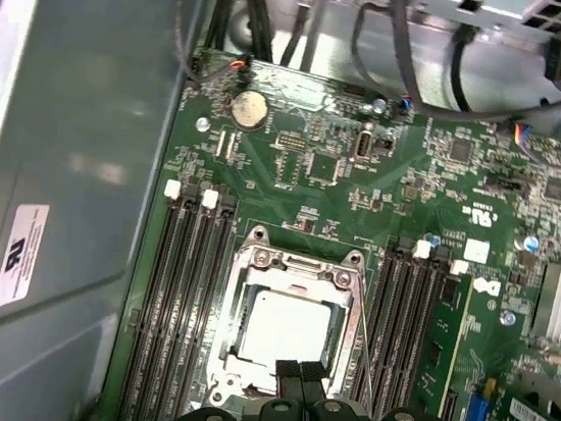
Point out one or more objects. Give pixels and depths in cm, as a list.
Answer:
- lowered cpu cover [298, 261]: 22.2 cm

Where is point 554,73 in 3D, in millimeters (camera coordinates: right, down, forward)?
(137, -69, 203)

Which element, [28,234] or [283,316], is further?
[283,316]

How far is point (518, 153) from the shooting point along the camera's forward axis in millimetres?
234

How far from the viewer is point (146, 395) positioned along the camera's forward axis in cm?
22.2

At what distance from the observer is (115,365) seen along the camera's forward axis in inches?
8.77

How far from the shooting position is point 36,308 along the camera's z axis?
0.133 m

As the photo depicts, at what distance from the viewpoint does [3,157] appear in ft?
0.322

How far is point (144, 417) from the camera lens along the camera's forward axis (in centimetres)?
22.2

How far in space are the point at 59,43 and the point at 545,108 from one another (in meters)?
0.234

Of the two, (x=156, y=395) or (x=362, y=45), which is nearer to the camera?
(x=156, y=395)

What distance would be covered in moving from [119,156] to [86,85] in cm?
4.6

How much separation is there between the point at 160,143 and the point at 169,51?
0.048 meters

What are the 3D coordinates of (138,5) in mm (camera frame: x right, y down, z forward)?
(-54, -78, 150)

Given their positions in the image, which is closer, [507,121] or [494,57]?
[507,121]

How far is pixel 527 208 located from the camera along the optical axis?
23.3cm

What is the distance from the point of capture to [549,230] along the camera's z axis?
0.233 m

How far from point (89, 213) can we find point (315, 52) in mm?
164
